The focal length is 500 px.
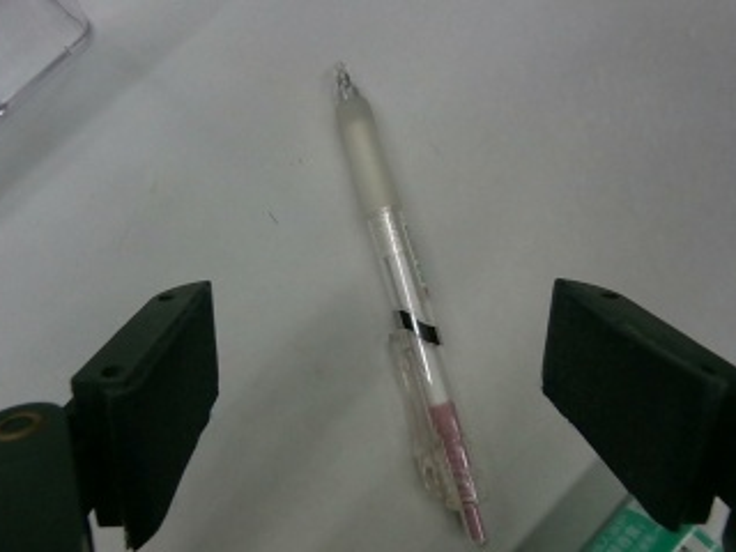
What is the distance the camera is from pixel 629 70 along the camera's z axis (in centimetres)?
18.2

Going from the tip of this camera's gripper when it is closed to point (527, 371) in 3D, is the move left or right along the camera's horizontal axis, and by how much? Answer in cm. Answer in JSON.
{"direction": "right", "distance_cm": 4.3}

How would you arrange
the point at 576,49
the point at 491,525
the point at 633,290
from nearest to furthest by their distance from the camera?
the point at 491,525 → the point at 633,290 → the point at 576,49

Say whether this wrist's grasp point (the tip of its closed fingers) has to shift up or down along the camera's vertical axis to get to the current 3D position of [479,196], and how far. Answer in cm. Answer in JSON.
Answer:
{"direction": "up", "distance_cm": 3.2}

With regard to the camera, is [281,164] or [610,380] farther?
[281,164]

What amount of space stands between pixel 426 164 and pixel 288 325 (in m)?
0.07

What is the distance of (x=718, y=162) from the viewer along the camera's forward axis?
177 mm

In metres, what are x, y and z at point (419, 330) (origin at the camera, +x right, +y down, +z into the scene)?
(0.015, 0.016, 0.150)

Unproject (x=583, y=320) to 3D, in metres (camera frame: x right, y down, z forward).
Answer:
(0.038, 0.008, 0.089)

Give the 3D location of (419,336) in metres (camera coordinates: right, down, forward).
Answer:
(0.015, 0.018, 0.150)

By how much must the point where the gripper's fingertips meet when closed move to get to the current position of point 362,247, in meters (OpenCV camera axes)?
(-0.006, -0.015, 0.043)

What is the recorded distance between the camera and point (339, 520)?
0.14 meters

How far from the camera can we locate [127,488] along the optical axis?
0.213 ft

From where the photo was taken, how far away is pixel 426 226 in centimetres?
16.0

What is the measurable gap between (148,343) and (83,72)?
5.27 inches

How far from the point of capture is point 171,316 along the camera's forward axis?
0.08 metres

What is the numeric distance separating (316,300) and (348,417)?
3.6 centimetres

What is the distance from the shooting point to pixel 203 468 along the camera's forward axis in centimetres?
13.5

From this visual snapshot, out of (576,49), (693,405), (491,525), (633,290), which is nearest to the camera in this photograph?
(693,405)

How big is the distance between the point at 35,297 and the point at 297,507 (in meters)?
0.10

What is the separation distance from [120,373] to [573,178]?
15.3cm

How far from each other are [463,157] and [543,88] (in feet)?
0.13

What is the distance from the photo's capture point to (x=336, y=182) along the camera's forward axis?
0.527 feet

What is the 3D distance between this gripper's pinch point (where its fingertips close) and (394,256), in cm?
4.5

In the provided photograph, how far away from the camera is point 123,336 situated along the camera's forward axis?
75 millimetres

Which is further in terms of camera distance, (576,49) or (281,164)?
(576,49)
